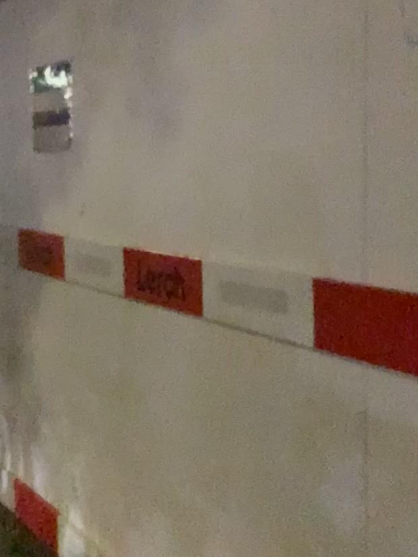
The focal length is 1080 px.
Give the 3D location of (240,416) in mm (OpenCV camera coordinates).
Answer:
(74, 331, 2618)

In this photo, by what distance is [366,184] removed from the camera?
2.09 metres

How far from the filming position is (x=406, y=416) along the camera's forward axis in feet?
6.63

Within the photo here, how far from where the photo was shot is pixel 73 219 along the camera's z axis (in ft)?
11.7

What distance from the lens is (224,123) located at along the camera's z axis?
2.59 meters

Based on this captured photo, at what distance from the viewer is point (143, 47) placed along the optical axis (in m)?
3.01

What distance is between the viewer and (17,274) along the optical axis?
4.14 meters

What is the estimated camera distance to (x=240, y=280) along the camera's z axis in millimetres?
2567

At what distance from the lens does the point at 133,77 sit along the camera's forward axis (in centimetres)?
308

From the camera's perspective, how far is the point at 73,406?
3705mm
